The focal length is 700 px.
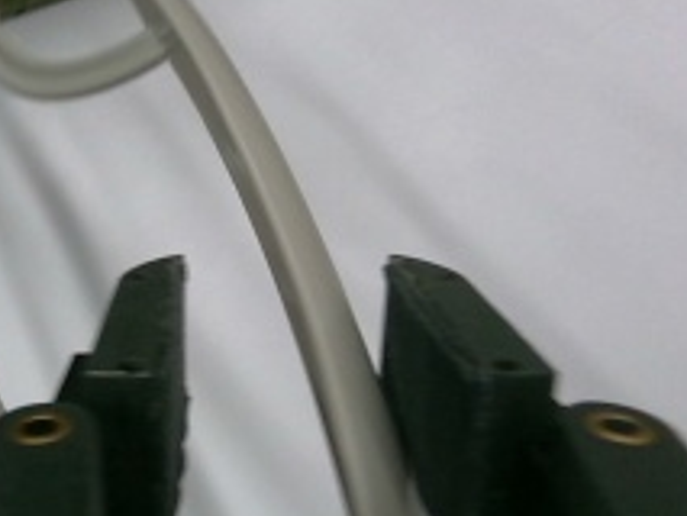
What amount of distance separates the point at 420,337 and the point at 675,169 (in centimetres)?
25.9

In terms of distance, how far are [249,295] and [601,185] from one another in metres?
0.150

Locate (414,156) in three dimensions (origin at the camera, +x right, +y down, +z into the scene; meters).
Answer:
(0.029, -0.044, 0.314)

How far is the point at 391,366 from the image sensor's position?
0.101 meters

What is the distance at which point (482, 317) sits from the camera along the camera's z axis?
89mm

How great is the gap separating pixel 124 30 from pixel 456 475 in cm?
34.7

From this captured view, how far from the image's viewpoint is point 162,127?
0.323m

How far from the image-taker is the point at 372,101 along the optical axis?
335mm

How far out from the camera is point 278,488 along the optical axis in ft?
0.735

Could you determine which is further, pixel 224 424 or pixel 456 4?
pixel 456 4

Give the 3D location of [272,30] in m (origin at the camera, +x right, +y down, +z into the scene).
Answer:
(-0.038, -0.119, 0.367)

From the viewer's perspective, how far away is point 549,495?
0.074 m

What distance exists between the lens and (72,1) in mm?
383

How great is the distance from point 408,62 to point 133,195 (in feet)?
0.489

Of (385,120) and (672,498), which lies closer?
(672,498)

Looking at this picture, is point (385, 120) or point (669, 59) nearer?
point (385, 120)

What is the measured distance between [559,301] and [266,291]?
107mm

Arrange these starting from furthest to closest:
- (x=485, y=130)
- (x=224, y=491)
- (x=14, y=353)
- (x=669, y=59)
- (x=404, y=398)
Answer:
(x=669, y=59) > (x=485, y=130) > (x=14, y=353) > (x=224, y=491) > (x=404, y=398)

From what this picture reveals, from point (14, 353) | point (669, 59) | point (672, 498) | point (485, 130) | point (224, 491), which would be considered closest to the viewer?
point (672, 498)

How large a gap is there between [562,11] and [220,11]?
17.5 cm

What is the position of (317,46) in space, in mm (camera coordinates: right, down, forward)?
(-14, -107, 360)

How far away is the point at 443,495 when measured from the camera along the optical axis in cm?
8.5

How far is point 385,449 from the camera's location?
9.4cm
